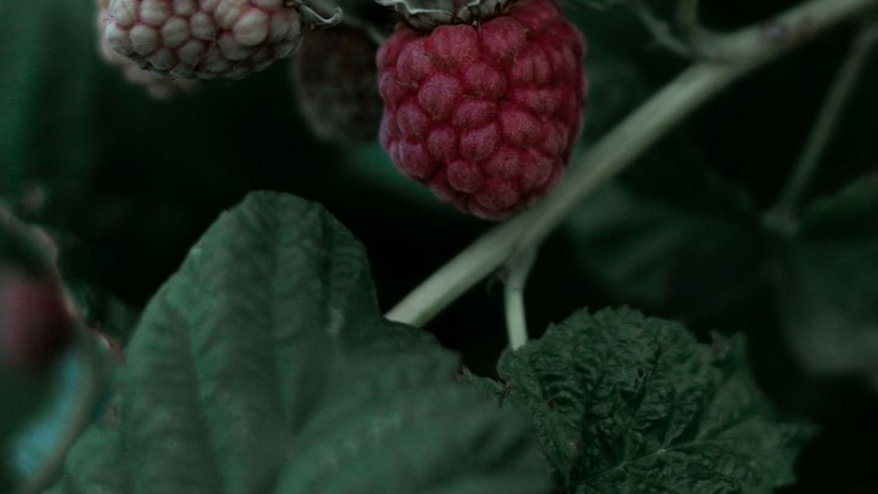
What's the 3D distance the red raspberry at (485, 104) to the surface at (369, 396)? Report lengths in millimetres. No need to be exact.
Answer:
28
Less than 300 mm between the lens and the red raspberry at (485, 104)?
Answer:
yes
depth of the surface at (363, 374)
Report lengths in millimetres. No need to be exact.
Answer:
194
Report the depth value at the surface at (343, 478). Report lengths in millimetres. No need to be exact.
Answer:
188
Tell me how far into the scene the surface at (295, 304) sits, measured from the camera. Report lengths in millimetres. No need to be exact.
Answer:
199
How far away from the viewer does the surface at (369, 396) sit? Report lengths in millimetres. No need to be exact.
Answer:
193
How far do you reckon the surface at (363, 374) is from the surface at (343, 478)? Report lengths in millimetres. No need to be exact.
Answer:
10
